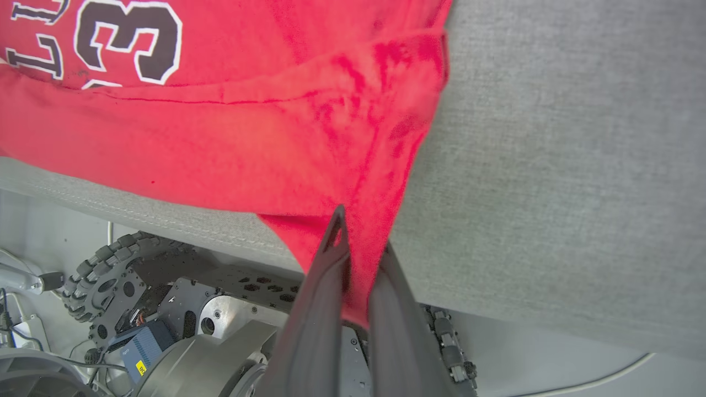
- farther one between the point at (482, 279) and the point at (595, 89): point at (482, 279)
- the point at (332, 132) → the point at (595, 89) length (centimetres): 11
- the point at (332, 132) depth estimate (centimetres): 12
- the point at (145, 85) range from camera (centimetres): 15
